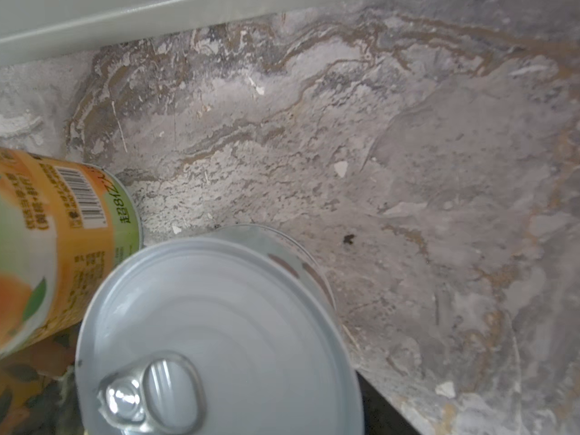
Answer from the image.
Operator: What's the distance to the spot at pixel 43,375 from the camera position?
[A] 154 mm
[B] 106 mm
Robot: B
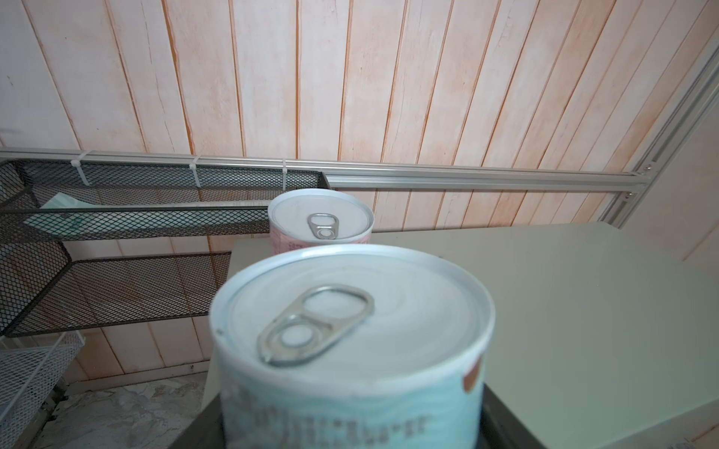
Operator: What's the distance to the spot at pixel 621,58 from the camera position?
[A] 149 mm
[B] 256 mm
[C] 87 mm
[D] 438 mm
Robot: D
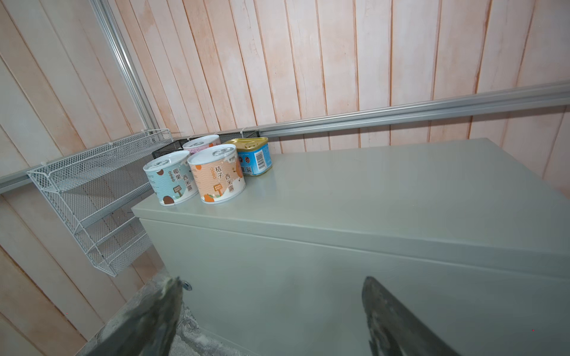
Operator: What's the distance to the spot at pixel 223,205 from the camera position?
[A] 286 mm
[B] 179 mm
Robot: A
